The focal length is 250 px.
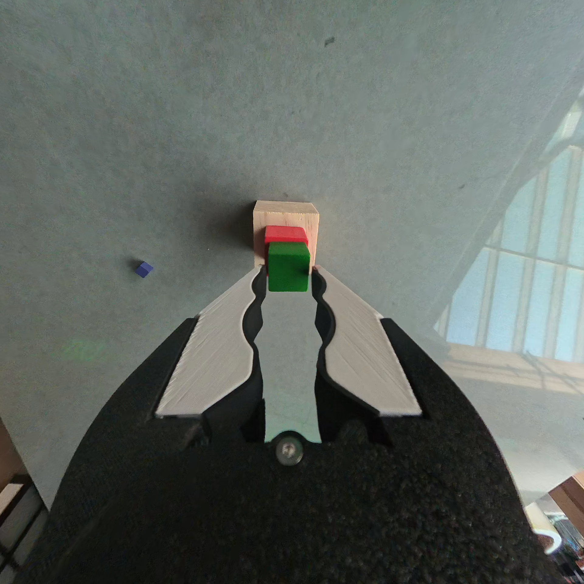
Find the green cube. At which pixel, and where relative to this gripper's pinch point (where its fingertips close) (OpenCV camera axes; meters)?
(288, 271), offset (-0.002, 0.002, -0.005)

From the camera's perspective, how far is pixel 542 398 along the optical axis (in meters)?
0.398

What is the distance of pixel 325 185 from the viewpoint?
223mm

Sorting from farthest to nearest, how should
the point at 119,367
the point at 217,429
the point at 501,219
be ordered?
the point at 119,367 → the point at 501,219 → the point at 217,429

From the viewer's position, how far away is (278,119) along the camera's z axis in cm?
19.7

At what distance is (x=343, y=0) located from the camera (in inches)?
6.54

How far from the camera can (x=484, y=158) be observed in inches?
8.62

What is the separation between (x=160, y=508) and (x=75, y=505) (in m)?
0.019

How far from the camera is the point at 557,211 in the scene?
0.247 meters

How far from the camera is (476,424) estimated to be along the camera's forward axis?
60 mm

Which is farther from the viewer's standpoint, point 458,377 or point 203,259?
point 458,377

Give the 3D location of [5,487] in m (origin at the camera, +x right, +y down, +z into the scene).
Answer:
(-2.660, 1.812, 2.271)

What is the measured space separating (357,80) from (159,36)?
0.144 m

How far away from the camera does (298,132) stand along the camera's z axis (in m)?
0.202

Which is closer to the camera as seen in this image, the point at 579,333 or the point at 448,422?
the point at 448,422

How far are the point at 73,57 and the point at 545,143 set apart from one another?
1.247 feet

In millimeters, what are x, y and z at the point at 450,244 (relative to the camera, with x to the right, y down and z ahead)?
(166, -50, 258)

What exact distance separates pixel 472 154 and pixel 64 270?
40.3cm
